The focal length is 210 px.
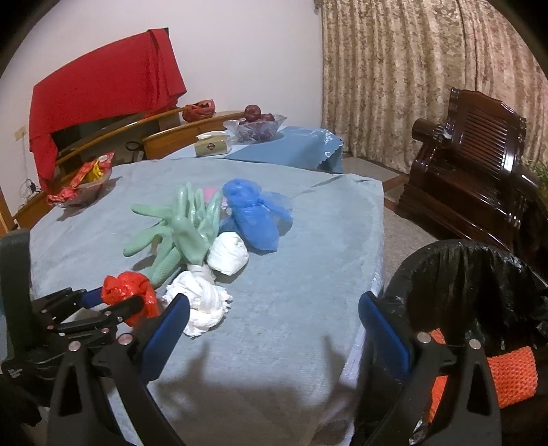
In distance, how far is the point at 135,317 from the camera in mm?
155

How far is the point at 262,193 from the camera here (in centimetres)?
25.4

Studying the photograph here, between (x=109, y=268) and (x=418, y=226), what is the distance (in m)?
1.406

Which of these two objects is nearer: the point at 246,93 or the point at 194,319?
the point at 194,319

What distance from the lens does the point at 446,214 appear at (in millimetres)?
856

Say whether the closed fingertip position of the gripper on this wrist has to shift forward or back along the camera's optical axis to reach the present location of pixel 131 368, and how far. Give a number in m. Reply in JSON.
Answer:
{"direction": "back", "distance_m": 0.082}

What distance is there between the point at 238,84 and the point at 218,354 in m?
2.035

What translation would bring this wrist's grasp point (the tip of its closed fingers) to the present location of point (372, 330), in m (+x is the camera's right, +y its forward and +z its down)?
(0.048, -0.039, 0.011)

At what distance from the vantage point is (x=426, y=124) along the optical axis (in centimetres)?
81.0

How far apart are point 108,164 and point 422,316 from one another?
2.980 feet

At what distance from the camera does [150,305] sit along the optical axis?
16.3 cm

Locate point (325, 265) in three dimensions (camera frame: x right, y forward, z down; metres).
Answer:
(0.060, 0.238, 0.036)

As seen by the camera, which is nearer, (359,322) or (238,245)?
(359,322)

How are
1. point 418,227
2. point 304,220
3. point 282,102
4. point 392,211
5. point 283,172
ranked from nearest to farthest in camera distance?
point 304,220, point 283,172, point 418,227, point 392,211, point 282,102

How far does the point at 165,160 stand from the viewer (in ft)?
2.264

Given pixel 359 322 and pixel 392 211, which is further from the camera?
pixel 392 211

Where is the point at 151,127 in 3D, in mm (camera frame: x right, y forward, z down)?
(-887, 1201, -779)

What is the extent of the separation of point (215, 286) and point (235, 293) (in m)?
0.024

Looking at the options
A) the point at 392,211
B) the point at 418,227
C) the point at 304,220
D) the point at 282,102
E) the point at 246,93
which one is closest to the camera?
the point at 304,220

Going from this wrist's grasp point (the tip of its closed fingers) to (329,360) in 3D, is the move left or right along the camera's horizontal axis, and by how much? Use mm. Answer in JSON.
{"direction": "right", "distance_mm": 43}

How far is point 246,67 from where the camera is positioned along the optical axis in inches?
58.47

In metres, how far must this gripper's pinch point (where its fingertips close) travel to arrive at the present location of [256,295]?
0.094

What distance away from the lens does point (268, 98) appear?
1789mm

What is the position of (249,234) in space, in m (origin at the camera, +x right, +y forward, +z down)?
(-0.029, 0.247, 0.000)

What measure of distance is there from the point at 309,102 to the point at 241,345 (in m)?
2.551

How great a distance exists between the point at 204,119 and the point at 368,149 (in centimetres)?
166.0

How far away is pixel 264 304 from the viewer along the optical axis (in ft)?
0.675
